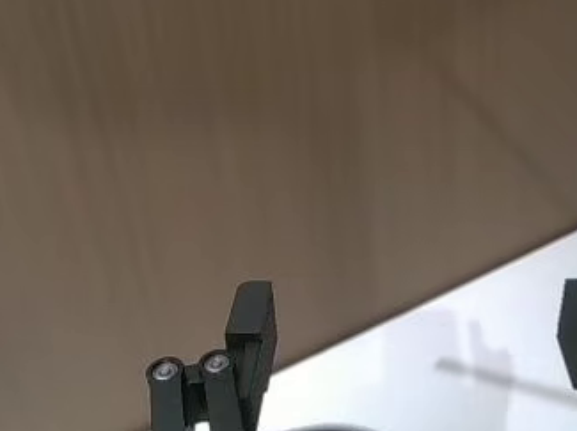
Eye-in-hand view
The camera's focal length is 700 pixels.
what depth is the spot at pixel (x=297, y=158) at 41.2 cm
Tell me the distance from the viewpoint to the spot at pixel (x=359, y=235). 45.2 cm
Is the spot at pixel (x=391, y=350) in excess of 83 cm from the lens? no
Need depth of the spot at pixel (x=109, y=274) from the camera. 38.5 cm
